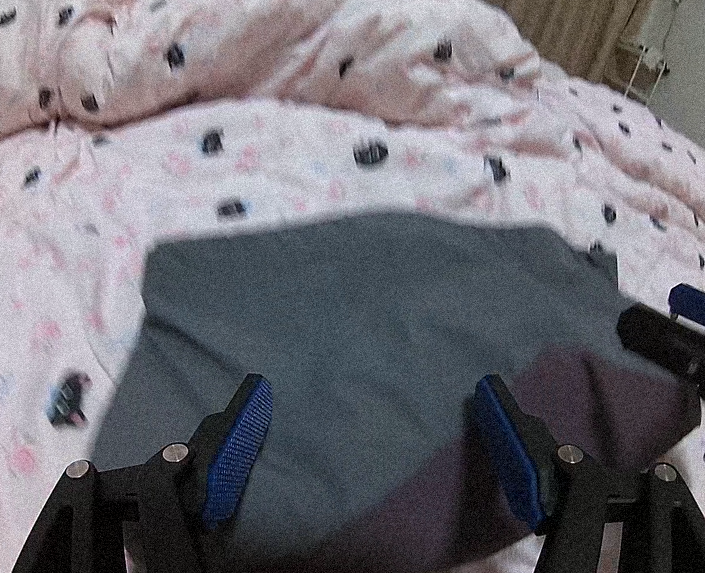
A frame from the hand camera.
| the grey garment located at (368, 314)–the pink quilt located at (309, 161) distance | 20 centimetres |
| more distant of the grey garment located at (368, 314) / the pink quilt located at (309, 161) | the pink quilt |
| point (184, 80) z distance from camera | 32 centimetres |
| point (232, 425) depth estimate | 9 centimetres |
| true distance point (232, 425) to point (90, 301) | 16 centimetres |
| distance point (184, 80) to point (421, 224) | 33 centimetres |
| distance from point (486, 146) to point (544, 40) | 186 centimetres |
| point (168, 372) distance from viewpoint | 14 centimetres |
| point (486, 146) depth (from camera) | 34 centimetres |
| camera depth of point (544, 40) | 143 centimetres |
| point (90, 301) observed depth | 17 centimetres |
